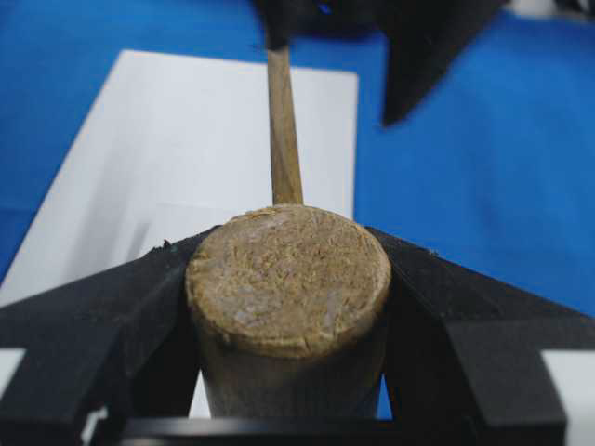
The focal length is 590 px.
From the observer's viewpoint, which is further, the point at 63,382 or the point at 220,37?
the point at 220,37

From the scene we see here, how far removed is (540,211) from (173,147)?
289 mm

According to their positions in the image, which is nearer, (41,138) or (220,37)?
(41,138)

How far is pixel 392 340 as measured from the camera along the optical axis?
5.06 inches

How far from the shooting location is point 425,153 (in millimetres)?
484

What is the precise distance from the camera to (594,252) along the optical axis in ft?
1.357

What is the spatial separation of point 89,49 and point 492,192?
0.402 meters

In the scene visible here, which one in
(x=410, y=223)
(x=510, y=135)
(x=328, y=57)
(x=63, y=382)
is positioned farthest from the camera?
(x=328, y=57)

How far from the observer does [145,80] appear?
54.3cm

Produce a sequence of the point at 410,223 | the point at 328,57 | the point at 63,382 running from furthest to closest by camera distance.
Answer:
1. the point at 328,57
2. the point at 410,223
3. the point at 63,382

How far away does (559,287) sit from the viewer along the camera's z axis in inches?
15.43

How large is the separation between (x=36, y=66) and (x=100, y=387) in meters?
0.544

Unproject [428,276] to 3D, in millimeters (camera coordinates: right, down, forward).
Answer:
(28, 11, 116)

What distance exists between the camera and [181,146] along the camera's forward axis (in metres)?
0.481

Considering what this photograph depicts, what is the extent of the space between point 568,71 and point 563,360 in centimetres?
57.0

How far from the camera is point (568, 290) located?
391 millimetres

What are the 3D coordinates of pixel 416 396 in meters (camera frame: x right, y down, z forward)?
(0.024, 0.033, 0.112)

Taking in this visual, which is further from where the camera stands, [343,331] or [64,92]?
[64,92]

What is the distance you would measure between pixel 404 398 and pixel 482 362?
3.8 cm

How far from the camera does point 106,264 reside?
396 mm

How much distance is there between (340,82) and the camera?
54.7cm

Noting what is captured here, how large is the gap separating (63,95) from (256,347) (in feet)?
1.601

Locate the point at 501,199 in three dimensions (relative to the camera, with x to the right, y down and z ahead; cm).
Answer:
(16.3, -1.6, 44.9)
